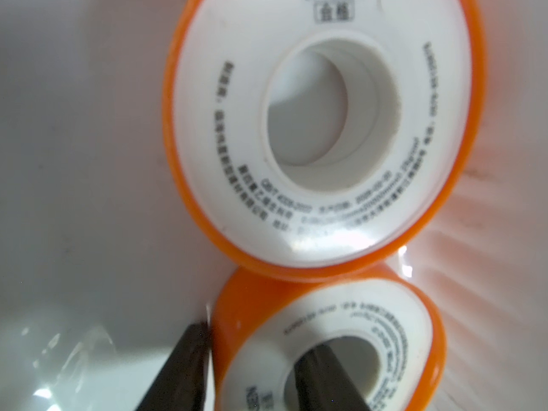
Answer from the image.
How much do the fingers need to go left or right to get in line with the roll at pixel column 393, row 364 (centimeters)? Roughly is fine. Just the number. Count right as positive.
+4
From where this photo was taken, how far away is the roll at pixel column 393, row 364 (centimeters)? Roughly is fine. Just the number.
8
